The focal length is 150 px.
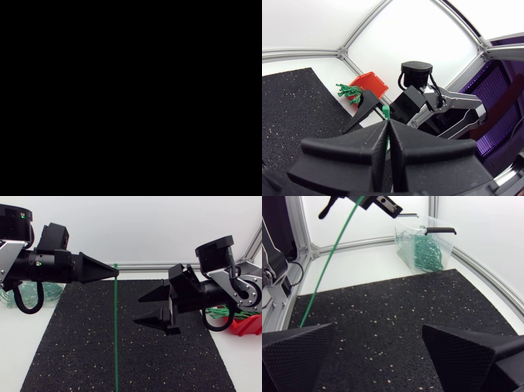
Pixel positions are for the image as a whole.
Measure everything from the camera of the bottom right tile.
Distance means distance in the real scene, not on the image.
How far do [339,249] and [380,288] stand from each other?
42.4 centimetres

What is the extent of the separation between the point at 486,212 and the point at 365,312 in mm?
572

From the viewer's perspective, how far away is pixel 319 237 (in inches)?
26.49

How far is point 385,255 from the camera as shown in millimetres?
662

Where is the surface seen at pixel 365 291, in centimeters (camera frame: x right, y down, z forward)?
(-8.4, -0.7, 44.0)

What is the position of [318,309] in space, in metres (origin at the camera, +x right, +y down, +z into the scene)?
(-0.210, 0.045, 0.379)

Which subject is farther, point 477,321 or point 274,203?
point 274,203

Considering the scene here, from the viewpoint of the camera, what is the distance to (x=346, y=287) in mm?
458

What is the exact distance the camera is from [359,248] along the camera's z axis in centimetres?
74.5

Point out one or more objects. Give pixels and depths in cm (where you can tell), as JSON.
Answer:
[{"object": "tie", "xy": [331, 251]}, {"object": "bin", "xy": [425, 245], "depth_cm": 47.2}]

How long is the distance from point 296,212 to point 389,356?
28.79 inches

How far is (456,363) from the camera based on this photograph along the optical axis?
62 mm

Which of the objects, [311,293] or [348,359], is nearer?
[348,359]

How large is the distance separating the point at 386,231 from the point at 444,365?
79.7 cm

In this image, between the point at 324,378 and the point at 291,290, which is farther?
the point at 291,290

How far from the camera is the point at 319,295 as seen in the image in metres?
0.427

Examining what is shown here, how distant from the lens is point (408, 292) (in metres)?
0.433

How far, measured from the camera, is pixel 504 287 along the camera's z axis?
41.3 centimetres
